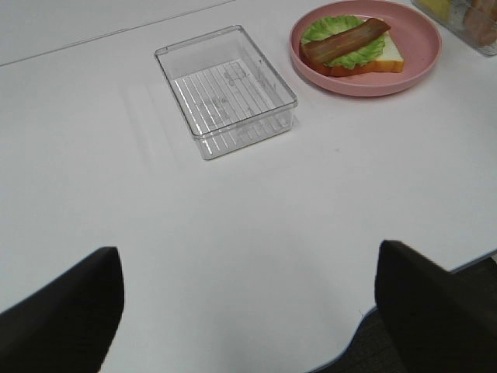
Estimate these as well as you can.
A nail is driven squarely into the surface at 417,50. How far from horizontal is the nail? ~67°.
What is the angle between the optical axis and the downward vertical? ~36°.
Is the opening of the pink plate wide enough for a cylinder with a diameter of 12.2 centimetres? Yep.
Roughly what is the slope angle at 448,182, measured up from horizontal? ~0°.
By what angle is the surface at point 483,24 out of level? ~79°.
